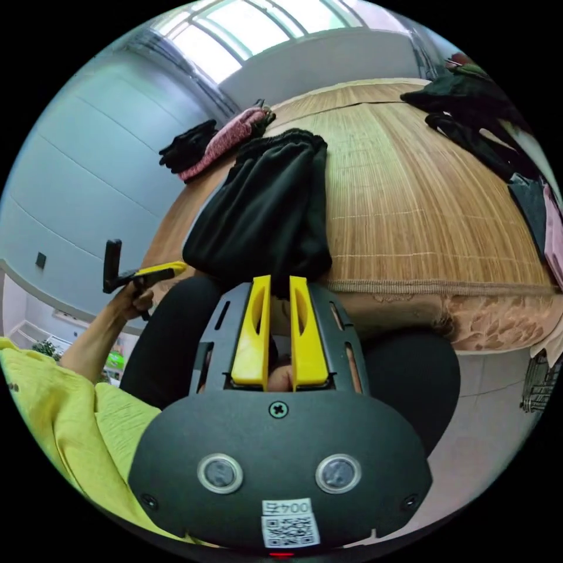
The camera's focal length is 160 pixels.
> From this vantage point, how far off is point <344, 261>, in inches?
9.2 inches
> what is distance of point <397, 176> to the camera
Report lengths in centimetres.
23.2 centimetres
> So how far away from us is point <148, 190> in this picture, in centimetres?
118.7 centimetres
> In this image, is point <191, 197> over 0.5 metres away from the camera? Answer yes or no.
yes
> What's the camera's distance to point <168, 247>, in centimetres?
66.7 centimetres
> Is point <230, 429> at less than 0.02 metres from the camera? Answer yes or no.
no
